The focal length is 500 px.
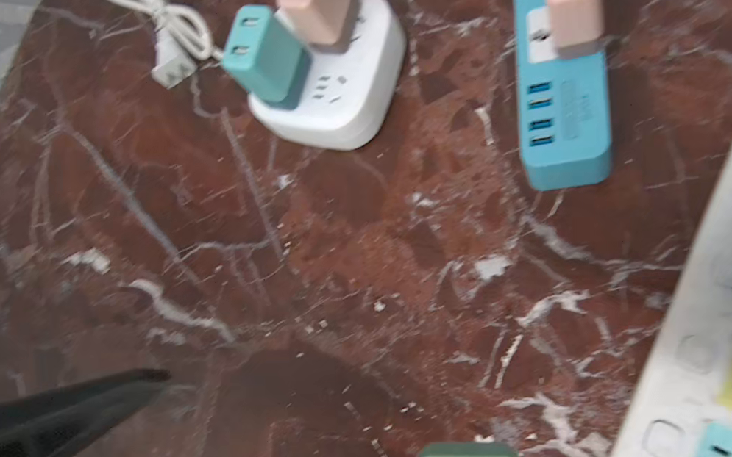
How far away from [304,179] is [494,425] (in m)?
0.216

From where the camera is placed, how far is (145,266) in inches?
17.24

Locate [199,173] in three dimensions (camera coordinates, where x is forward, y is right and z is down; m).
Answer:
(0.440, -0.127, -0.037)

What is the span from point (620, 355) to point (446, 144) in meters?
0.172

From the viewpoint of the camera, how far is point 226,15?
1.579ft

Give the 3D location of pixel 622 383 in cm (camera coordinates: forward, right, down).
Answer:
(24.6, 14.1, 7.9)

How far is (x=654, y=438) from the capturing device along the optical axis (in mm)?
205

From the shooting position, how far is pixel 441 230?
32.7 cm

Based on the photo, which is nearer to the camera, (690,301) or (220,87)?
(690,301)

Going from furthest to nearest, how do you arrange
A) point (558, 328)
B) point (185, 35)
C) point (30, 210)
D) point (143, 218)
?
point (30, 210) → point (185, 35) → point (143, 218) → point (558, 328)

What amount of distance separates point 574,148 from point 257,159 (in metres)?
0.244

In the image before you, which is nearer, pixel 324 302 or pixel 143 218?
pixel 324 302

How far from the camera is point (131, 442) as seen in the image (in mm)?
391

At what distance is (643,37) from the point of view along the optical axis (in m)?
0.302

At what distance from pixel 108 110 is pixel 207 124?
4.58 inches

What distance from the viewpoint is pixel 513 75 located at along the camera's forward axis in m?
0.337

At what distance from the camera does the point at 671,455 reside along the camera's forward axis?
0.654 ft

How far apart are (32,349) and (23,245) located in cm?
9.4

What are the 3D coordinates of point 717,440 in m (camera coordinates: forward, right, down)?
(0.194, 0.161, 0.090)

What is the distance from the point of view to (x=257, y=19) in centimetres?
34.3

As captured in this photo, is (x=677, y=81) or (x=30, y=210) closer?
(x=677, y=81)

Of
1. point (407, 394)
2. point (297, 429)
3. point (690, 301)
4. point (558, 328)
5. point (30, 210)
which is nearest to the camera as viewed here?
point (690, 301)

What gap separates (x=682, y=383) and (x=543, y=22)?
0.688ft
